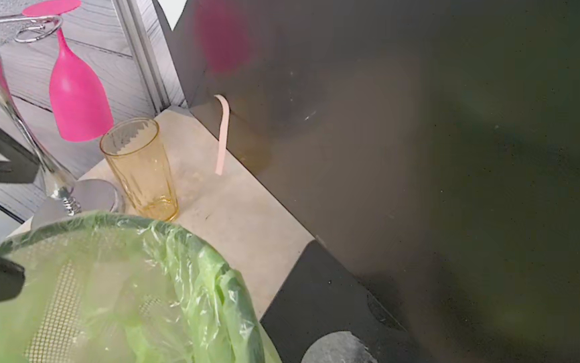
What's the depth of the spot at pixel (467,41) in this frame? Reply in plain English. Answer: 0.153 metres, roughly.
What's the depth of the spot at pixel (405,80) in this frame? Reply in plain English. Answer: 0.187 metres, roughly.
What's the depth of the spot at pixel (111,343) in this frame? Reply in plain English. Answer: 0.315 metres, roughly.
What's the depth of the spot at pixel (353,254) in this frame? Reply in plain English. Answer: 0.302 metres, roughly.
